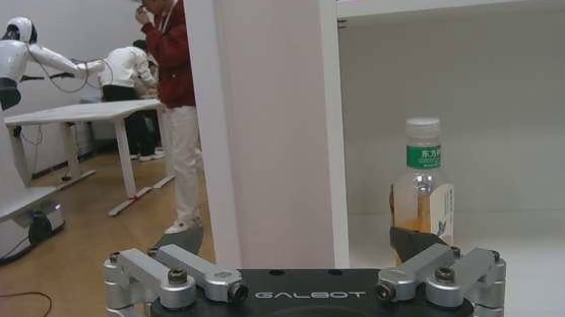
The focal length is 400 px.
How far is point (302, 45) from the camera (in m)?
0.685
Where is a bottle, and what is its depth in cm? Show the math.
Pixel: (423, 192)
Edge pixels: (395, 181), (449, 181)
Size in the image = 449 - 395 = 54 px
Actual size ≈ 6.2 cm
Distance = focal length · actual size / size in the image = 400 · 6.2 / 54 = 45.9 cm
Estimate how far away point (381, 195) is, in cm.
71.2
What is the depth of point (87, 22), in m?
4.940
